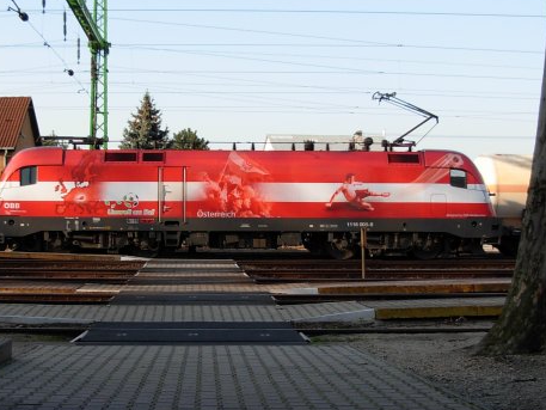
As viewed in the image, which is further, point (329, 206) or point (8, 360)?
point (329, 206)

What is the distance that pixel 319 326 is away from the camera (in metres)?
12.8

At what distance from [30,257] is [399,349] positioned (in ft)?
51.2

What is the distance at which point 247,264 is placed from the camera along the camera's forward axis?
24502 mm

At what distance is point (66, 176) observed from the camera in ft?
91.1

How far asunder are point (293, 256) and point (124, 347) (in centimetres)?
2075

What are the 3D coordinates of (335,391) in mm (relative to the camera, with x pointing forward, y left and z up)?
(7177, -533, -1605)

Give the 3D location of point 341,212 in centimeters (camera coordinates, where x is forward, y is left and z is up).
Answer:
(2858, -231, -25)

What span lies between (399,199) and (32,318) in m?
18.2

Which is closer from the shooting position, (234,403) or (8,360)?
(234,403)

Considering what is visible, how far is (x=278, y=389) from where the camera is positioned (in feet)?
24.0

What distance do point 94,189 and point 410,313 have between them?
1694 cm

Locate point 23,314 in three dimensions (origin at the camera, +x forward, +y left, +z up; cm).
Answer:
(1291, 395, -174)

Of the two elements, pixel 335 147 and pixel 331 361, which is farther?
pixel 335 147

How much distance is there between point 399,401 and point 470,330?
5.86 m

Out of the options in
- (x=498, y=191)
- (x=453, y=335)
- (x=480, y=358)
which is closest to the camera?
(x=480, y=358)

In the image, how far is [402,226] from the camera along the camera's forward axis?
28678 mm

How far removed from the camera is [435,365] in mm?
8677

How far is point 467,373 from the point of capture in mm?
7953

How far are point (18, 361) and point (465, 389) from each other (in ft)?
15.3

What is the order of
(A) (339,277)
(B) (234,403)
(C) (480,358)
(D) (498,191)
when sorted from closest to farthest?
1. (B) (234,403)
2. (C) (480,358)
3. (A) (339,277)
4. (D) (498,191)

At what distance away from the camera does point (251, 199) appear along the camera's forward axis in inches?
1125

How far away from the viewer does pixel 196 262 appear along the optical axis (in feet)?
86.9
